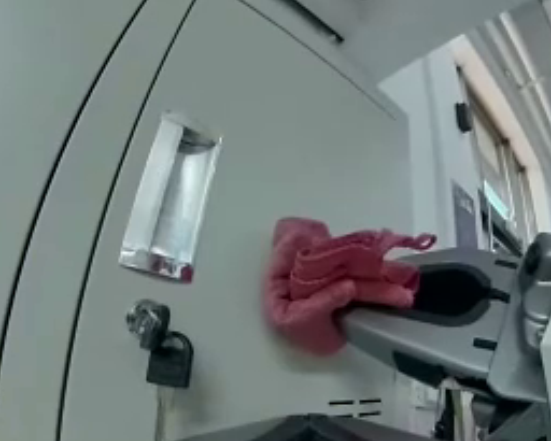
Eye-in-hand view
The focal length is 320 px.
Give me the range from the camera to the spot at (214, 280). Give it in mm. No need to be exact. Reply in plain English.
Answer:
It's roughly 192 mm from the lens.
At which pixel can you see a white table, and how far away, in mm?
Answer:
I'd need a view that shows the white table, and this one doesn't.
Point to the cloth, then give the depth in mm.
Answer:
(330, 280), 175 mm
